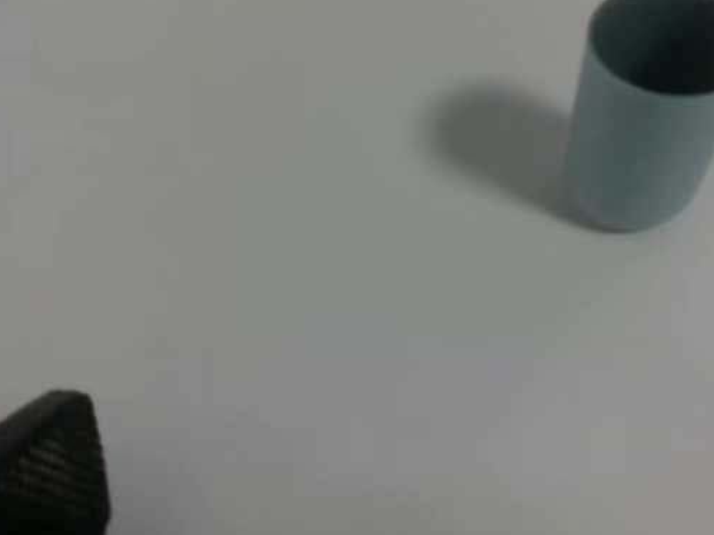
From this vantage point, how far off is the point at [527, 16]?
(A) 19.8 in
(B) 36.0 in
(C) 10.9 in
A
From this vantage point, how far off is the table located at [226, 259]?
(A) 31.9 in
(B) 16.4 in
B
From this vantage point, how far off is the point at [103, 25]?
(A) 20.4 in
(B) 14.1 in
A
